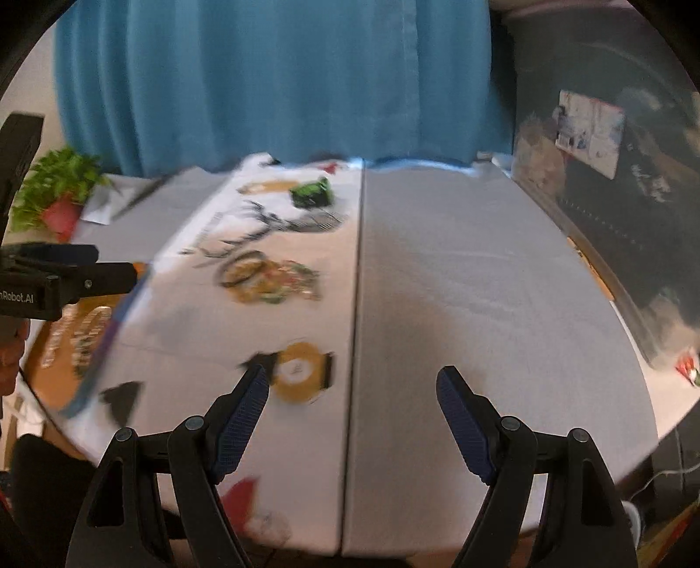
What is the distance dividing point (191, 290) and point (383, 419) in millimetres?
255

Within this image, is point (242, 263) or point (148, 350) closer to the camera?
point (148, 350)

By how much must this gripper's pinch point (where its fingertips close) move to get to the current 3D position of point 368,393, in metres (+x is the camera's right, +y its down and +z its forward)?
(0.012, 0.037, 0.064)

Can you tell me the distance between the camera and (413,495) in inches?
5.37

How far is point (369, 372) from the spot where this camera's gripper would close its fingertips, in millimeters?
81

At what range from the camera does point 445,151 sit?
0.503 m

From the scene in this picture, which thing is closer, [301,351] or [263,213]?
[301,351]

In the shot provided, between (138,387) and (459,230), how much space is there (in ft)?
1.401

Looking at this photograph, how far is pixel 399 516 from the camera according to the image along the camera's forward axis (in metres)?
0.127

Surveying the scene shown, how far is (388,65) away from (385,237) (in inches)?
13.66

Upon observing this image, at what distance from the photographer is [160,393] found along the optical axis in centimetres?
18.7

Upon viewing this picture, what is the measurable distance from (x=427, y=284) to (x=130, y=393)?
0.324m

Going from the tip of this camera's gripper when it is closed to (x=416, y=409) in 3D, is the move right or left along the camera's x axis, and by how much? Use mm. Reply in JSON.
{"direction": "right", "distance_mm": 47}

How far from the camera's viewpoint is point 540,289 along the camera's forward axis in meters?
0.257

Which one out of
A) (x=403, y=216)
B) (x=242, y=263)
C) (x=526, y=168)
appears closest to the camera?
(x=242, y=263)

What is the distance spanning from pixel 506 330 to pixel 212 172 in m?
0.699

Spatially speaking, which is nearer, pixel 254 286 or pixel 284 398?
pixel 284 398

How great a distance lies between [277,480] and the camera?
0.477 ft

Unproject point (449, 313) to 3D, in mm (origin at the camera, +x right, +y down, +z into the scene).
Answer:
(93, 17, 244)

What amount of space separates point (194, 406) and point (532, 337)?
0.310 m

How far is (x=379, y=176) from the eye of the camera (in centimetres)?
48.9

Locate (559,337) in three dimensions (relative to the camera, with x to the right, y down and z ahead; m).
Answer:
(0.213, 0.042, 0.212)

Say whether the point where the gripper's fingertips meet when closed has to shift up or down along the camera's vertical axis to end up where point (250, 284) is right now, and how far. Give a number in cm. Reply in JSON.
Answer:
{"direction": "up", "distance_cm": 4.8}

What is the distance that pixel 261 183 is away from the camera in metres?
0.498

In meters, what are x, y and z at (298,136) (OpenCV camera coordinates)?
(-0.110, -0.335, 0.489)

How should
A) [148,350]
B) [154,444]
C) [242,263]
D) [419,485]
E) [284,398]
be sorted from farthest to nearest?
1. [242,263]
2. [148,350]
3. [284,398]
4. [419,485]
5. [154,444]

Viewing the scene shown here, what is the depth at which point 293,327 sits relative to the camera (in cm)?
24.1
